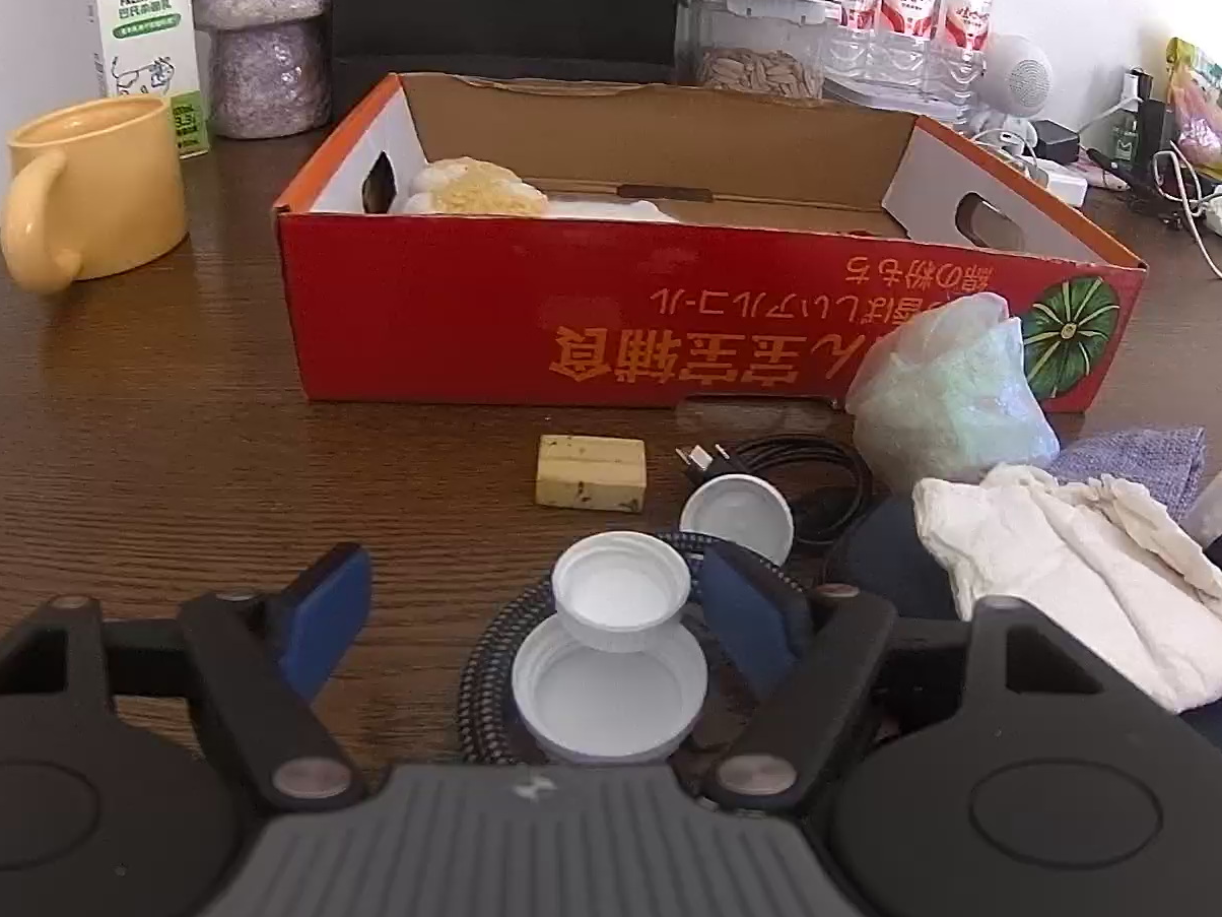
Along its longest axis, how long is the small yellow block in inches? Format: JSON
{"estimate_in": 1.2}
Which has more distance from the camera: the small yellow block or the yellow mug? Format: JSON
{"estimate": "yellow mug"}
Tell which is farther away: the cardboard box or the white bottle cap at pixel (617, 582). Format: JSON
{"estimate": "cardboard box"}
I'm curious how wide the small yellow block is. Report lengths in inches. Format: JSON
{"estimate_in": 0.9}
